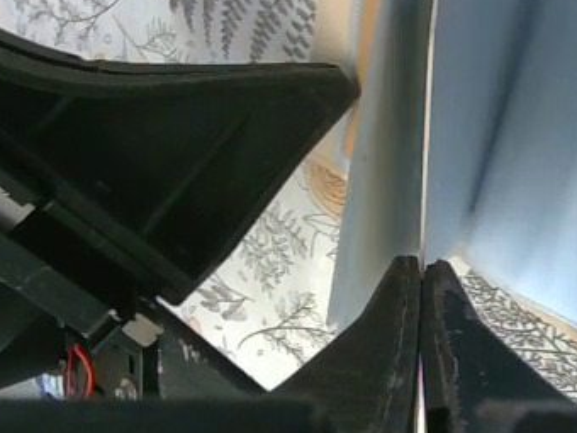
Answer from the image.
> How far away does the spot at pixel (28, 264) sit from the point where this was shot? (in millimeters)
197 mm
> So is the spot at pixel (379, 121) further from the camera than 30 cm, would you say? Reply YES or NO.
NO
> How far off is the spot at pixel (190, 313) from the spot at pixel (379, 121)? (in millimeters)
202 mm
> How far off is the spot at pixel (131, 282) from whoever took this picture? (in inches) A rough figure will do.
9 in
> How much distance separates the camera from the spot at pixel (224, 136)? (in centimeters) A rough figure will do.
23 cm
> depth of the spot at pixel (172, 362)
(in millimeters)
383 mm
